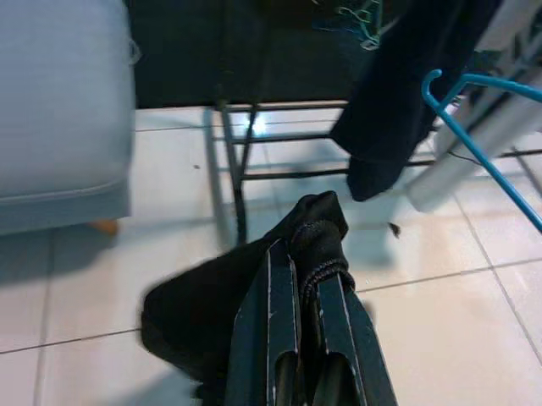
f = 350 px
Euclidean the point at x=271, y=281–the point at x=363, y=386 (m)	0.03
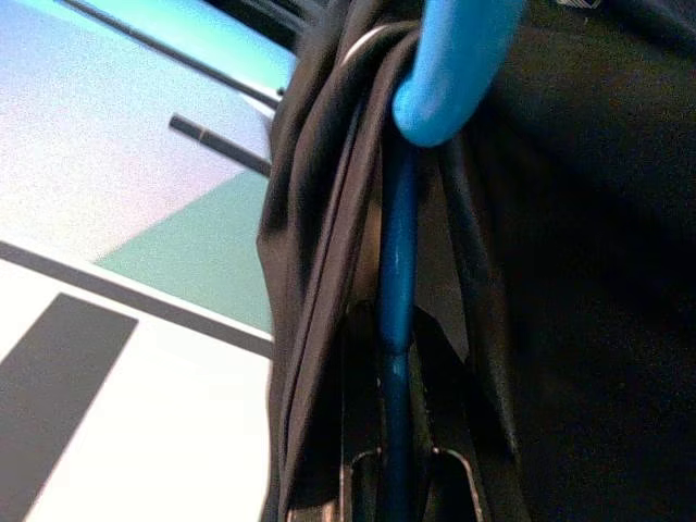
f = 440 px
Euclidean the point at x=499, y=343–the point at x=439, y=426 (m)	0.03
